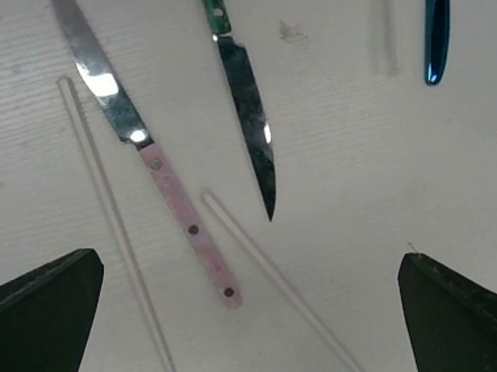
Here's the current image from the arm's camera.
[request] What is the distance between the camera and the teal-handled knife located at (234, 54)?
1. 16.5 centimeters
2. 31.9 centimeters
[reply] 2.
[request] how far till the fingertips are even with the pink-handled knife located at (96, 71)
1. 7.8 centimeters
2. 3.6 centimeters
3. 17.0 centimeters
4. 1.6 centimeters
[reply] 3.
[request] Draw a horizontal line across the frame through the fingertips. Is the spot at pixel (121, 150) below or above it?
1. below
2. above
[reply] 2.
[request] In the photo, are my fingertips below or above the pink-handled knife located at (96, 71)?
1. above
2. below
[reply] 2.
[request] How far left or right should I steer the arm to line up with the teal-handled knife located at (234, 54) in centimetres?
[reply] left 1.6 centimeters
